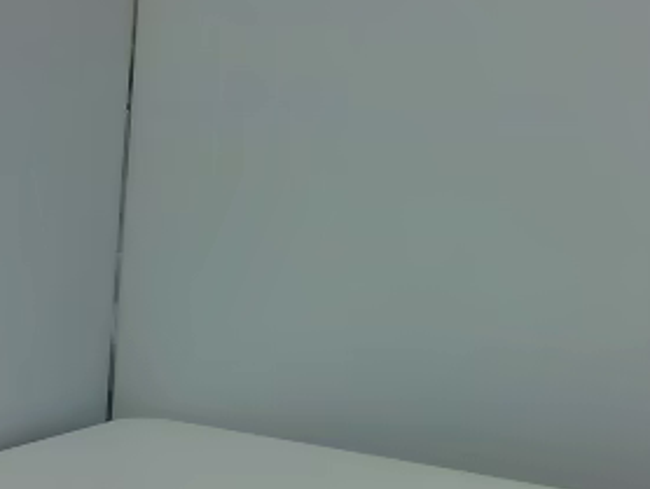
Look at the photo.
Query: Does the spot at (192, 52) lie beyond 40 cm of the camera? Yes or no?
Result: Yes.
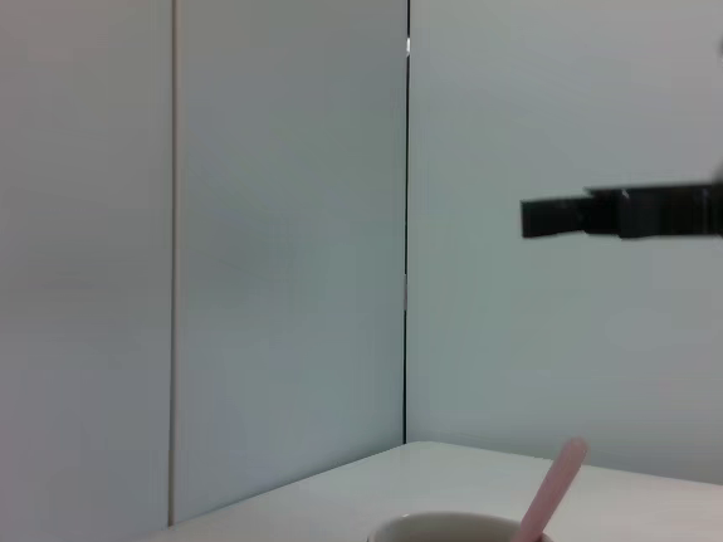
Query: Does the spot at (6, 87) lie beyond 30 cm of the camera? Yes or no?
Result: Yes.
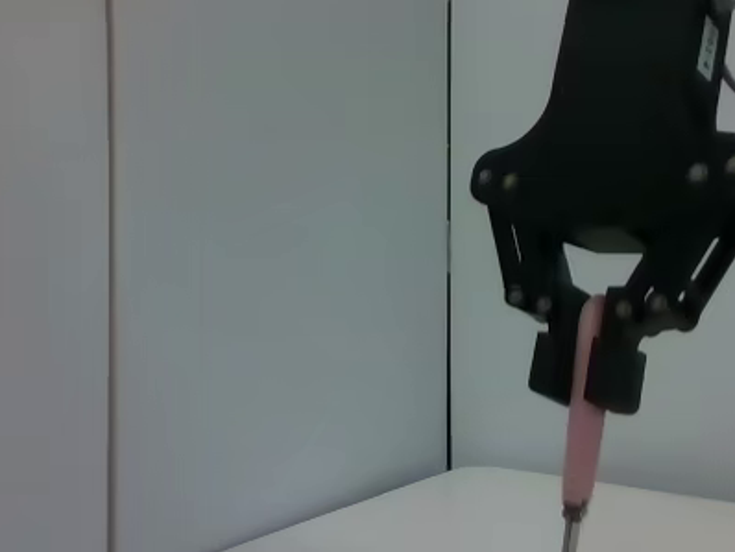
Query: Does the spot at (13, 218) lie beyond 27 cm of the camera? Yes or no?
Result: Yes.
